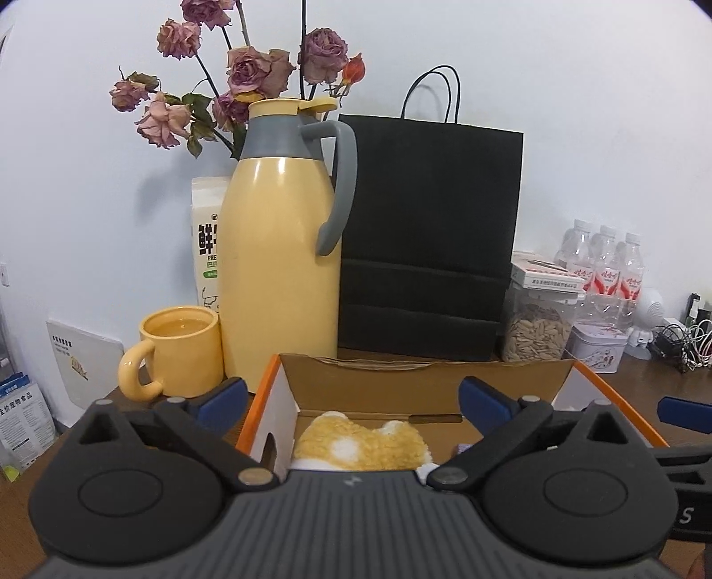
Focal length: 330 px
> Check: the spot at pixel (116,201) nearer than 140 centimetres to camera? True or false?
True
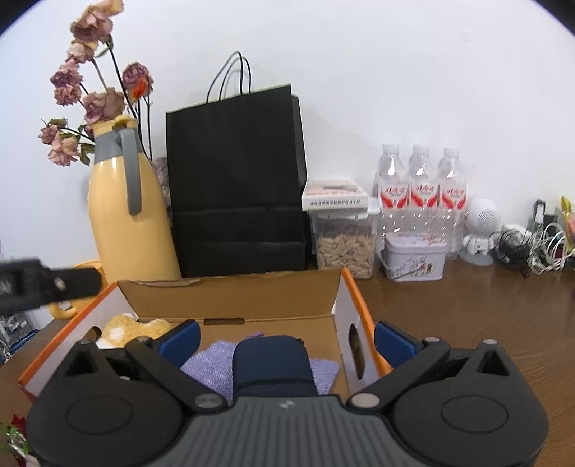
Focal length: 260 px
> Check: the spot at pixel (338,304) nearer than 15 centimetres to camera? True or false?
False
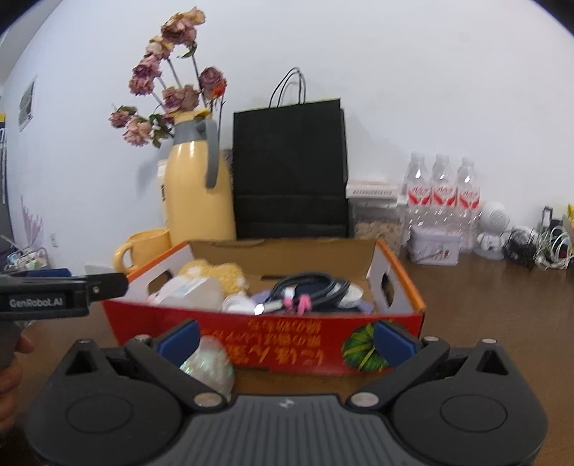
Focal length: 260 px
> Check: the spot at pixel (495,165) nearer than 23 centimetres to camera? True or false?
False
